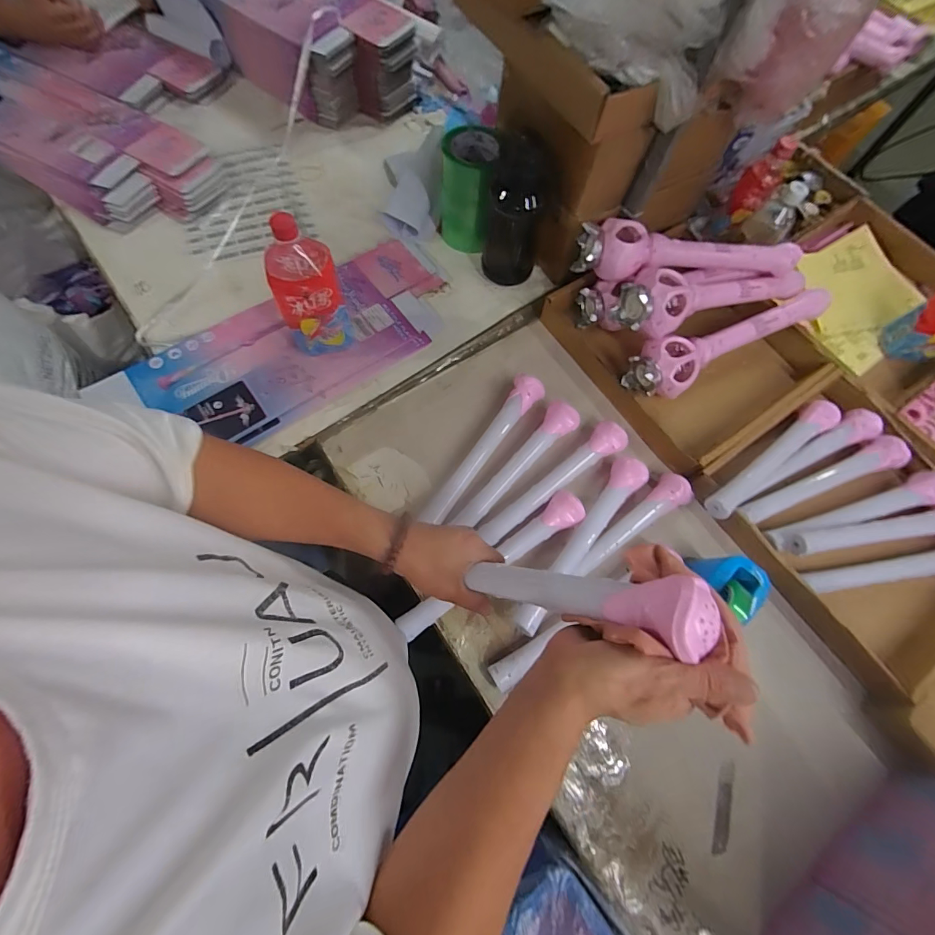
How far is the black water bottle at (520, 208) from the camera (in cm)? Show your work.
Edge pixels: (524, 131), (506, 286)
Actual size ~ 25.6 cm
Apparent size = sqrt((524 - 506)**2 + (286 - 131)**2) = 156 px
Focal length ~ 410 px
Depth = focal length * actual size / apparent size = 410 * 25.6 / 156 = 67.3 cm
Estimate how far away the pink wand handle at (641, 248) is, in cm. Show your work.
Edge pixels: (578, 237), (794, 269)
Actual size ~ 35.1 cm
Apparent size = sqrt((794 - 578)**2 + (269 - 237)**2) = 218 px
Depth = focal length * actual size / apparent size = 410 * 35.1 / 218 = 66.0 cm
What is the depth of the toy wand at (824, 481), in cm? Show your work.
Edge pixels: (741, 512), (908, 448)
Actual size ~ 28.2 cm
Apparent size = sqrt((908 - 741)**2 + (512 - 448)**2) = 179 px
Depth = focal length * actual size / apparent size = 410 * 28.2 / 179 = 64.6 cm
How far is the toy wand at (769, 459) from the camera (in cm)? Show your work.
Edge pixels: (708, 512), (834, 404)
Actual size ~ 25.7 cm
Apparent size = sqrt((834 - 708)**2 + (512 - 404)**2) = 166 px
Depth = focal length * actual size / apparent size = 410 * 25.7 / 166 = 63.5 cm
